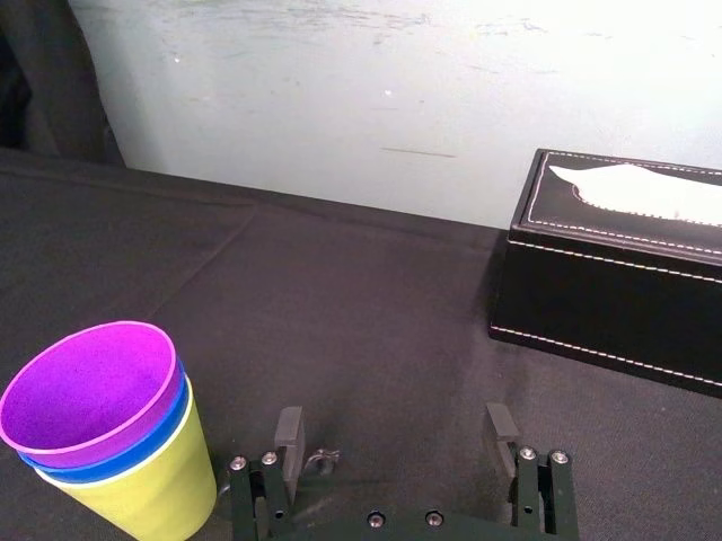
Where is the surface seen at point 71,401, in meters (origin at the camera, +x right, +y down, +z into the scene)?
(-0.129, 0.054, 0.193)

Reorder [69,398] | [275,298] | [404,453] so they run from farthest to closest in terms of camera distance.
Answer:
[275,298]
[404,453]
[69,398]

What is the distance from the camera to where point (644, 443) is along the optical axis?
0.834 ft

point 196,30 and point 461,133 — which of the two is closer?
point 461,133

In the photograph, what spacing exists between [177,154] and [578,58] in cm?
75.4

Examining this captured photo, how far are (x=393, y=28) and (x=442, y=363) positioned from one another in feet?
1.669

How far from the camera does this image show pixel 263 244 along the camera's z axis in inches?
16.98

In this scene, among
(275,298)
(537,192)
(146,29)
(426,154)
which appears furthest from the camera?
(146,29)

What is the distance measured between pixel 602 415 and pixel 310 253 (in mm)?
268

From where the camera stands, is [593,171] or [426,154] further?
[426,154]

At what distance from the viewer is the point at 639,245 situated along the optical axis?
24.4 centimetres

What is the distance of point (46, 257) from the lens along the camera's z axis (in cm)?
42.8

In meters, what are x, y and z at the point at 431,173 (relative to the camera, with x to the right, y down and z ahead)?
(0.106, -0.170, 0.720)

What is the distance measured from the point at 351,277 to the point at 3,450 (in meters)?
0.260

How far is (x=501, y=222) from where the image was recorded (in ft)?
2.367

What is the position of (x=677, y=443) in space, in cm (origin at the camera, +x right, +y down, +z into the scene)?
(17.9, 9.6, 25.3)

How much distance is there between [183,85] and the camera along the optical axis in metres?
0.811

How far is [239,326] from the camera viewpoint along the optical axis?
0.345 metres

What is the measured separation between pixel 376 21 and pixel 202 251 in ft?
1.380

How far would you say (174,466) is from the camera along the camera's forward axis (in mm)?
183

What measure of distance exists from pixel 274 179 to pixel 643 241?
0.716 metres

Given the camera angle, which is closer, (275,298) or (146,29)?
(275,298)

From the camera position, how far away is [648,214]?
0.871 feet
